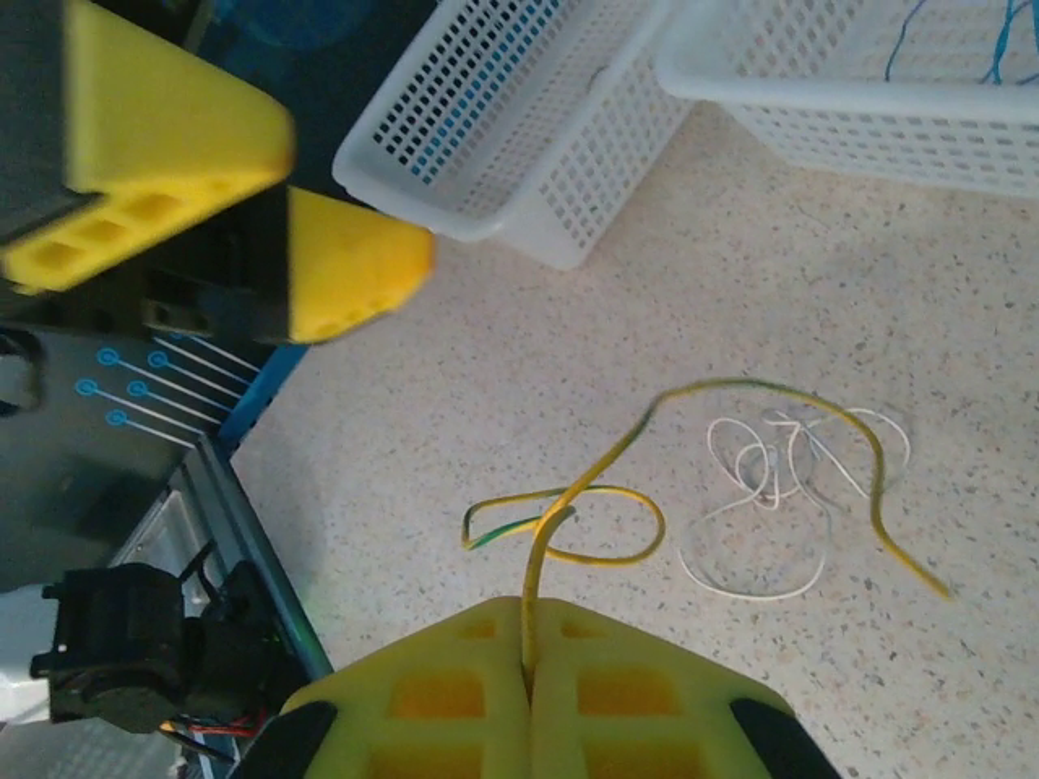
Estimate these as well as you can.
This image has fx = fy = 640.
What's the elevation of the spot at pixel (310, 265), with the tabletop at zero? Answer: 212 mm
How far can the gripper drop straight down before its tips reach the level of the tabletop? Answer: 233 mm
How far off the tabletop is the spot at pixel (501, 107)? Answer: 17 mm
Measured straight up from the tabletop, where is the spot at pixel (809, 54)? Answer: 33 mm
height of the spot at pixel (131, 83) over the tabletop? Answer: 297 mm
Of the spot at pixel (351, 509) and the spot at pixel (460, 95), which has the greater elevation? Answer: the spot at pixel (460, 95)
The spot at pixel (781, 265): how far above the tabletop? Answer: 0 mm
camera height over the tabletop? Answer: 314 mm
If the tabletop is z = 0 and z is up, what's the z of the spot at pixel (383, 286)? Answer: 196 mm
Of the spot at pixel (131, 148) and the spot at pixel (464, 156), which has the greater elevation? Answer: the spot at pixel (131, 148)
